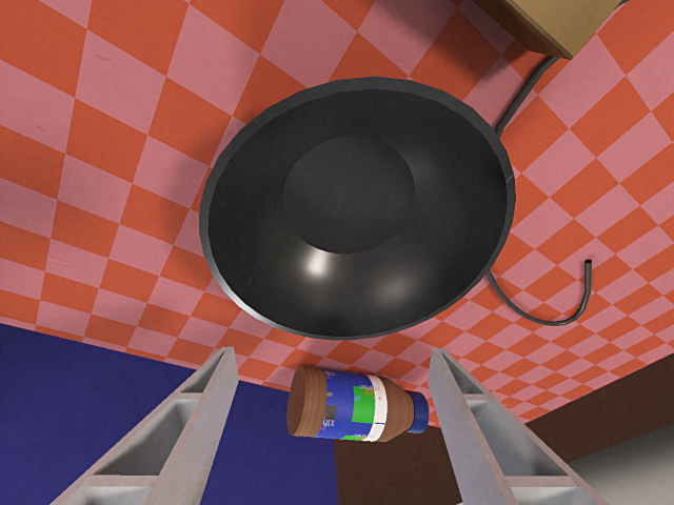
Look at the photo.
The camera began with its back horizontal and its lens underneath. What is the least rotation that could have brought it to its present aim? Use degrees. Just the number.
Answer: 39
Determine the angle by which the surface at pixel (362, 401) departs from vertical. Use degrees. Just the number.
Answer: 20
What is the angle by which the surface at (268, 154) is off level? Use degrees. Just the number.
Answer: 48
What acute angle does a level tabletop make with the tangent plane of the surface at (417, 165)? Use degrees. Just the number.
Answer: 35
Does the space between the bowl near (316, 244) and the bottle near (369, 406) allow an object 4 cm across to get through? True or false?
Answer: true
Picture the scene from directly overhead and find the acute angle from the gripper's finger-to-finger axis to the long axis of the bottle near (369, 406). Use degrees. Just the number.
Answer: 21
